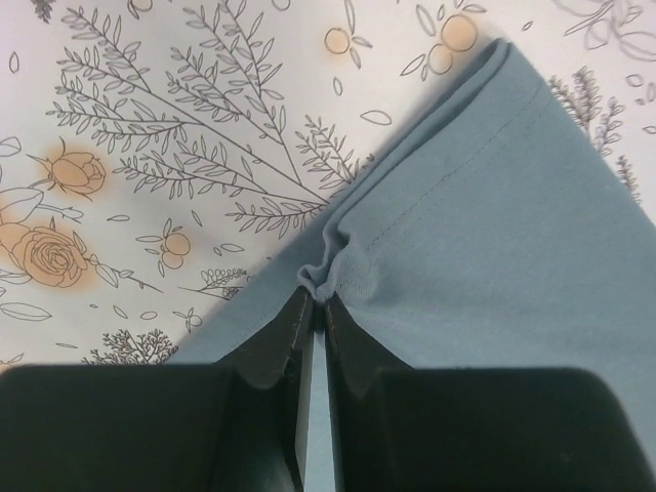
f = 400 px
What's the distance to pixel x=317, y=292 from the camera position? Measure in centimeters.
I'd say 16 centimeters.
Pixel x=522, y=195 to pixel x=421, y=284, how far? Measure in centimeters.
Best guess: 5 centimeters.
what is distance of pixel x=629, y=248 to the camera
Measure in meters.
0.16 meters, roughly.
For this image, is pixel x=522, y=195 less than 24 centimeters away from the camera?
Yes
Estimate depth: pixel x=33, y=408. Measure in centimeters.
The depth is 3 centimeters.
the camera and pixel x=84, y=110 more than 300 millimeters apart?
No
